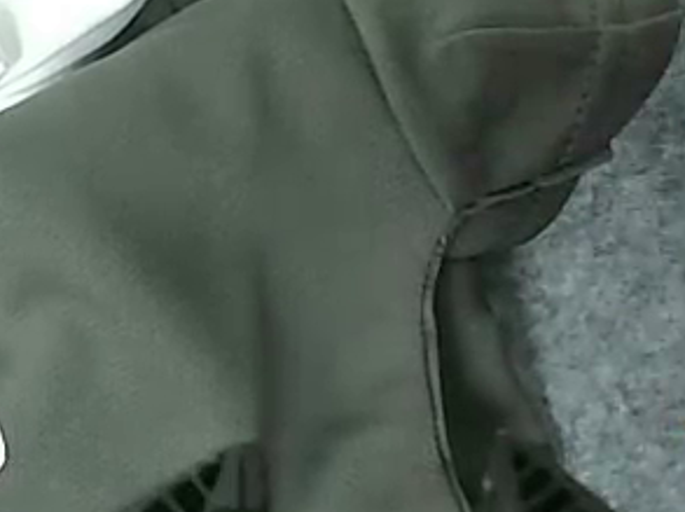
How much distance separates the camera from pixel (468, 375)?
The image puts pixel (468, 375) at a depth of 22.0 cm.

does pixel (293, 368) sit further than 42 cm away from the lens
(Y/N)
N.

Of pixel (569, 75) and pixel (206, 496), which has the smaller depth?
Between pixel (569, 75) and pixel (206, 496), the one more in the foreground is pixel (206, 496).

Give me the direct distance from pixel (206, 496) to pixel (503, 64).
Pixel (206, 496) and pixel (503, 64) sit about 11.0 cm from each other.

Is pixel (573, 244) nearer the camera than pixel (503, 64) is? (Y/N)
N.

Could you estimate how far pixel (47, 209) is from the camera?
In this image, the depth of pixel (47, 209) is roughly 17.3 cm.

